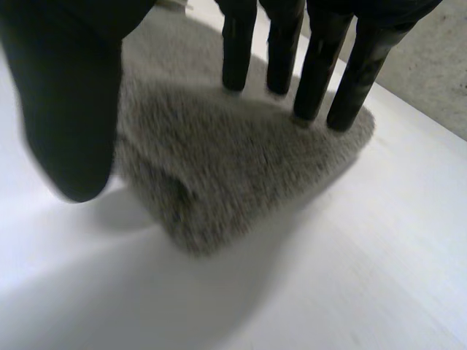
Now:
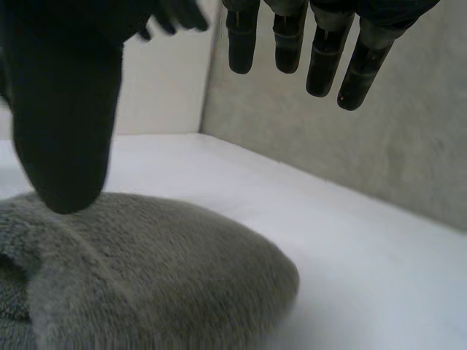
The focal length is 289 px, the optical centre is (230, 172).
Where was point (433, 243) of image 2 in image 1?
[394, 109]
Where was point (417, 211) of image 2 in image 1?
[392, 88]
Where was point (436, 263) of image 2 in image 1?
[390, 117]
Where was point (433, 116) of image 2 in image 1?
out of view
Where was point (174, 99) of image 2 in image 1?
out of view
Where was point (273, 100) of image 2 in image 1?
out of view
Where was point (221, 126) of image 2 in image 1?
out of view
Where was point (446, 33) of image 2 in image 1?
out of view
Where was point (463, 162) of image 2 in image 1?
[456, 41]
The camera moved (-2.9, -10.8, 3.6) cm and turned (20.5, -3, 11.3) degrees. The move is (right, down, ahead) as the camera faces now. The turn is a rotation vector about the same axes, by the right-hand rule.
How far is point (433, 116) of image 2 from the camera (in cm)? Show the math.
In image 1: out of view, so can't triangulate
Estimated depth ~ 55.5 cm
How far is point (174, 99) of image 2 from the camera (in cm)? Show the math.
In image 1: out of view, so can't triangulate
Estimated depth ~ 86.9 cm
